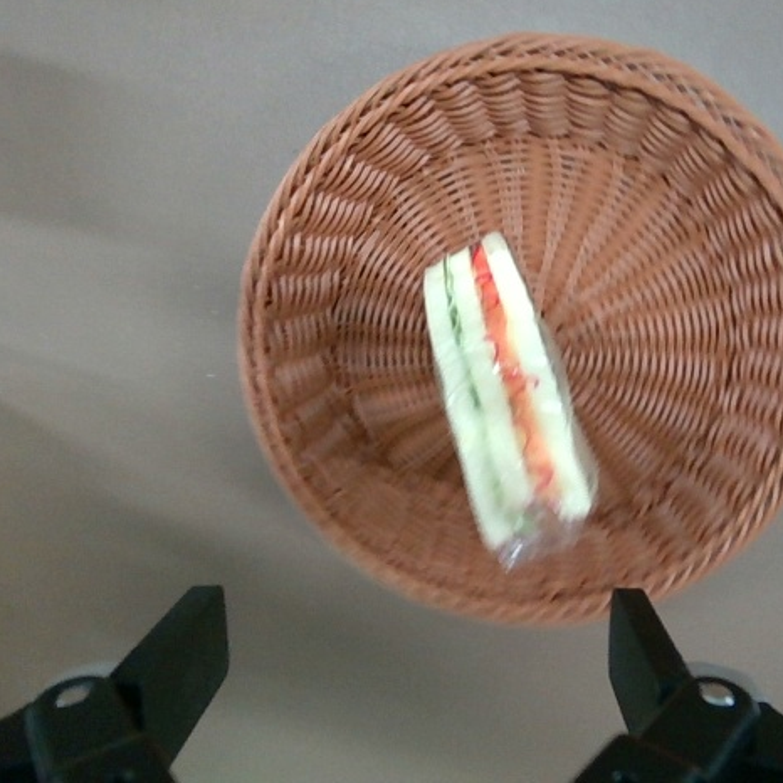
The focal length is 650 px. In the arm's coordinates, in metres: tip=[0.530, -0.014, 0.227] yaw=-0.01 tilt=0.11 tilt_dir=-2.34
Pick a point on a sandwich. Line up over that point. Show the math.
Sandwich: pixel (509, 405)
Spot straight below the gripper: (462, 441)
Offset right in the picture ≈ 0.020 m
Offset up in the picture ≈ 0.015 m
Picture right, in the arm's axes = (cos(yaw), sin(yaw)) = (cos(-0.01), sin(-0.01)) = (1.000, -0.010)
Picture up, in the arm's axes = (-sin(yaw), cos(yaw)) = (0.010, 1.000)
Move = offset right * picture right + offset up * picture up = 0.020 * (1.000, -0.010) + 0.015 * (0.010, 1.000) = (0.020, 0.015) m
Goal = tip + move = (0.530, -0.014) + (0.020, 0.015) = (0.550, 0.001) m
Distance to move = sqrt(0.020^2 + 0.015^2) = 0.025 m
Lined up before moving (within 0.02 m)? 0.025 >= 0.02, so no
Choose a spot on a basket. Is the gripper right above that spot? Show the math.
Basket: pixel (719, 247)
Spot straight below the gripper: (462, 441)
Offset right in the picture ≈ 0.127 m
Offset up in the picture ≈ 0.078 m
Picture right, in the arm's axes = (cos(yaw), sin(yaw)) = (cos(-0.01), sin(-0.01)) = (1.000, -0.010)
Picture up, in the arm's axes = (-sin(yaw), cos(yaw)) = (0.010, 1.000)
Move = offset right * picture right + offset up * picture up = 0.127 * (1.000, -0.010) + 0.078 * (0.010, 1.000) = (0.128, 0.077) m
Goal = tip + move = (0.530, -0.014) + (0.128, 0.077) = (0.658, 0.063) m
Distance to move = sqrt(0.128^2 + 0.077^2) = 0.149 m
Lined up (within 0.02 m)? 0.149 >= 0.02, so no
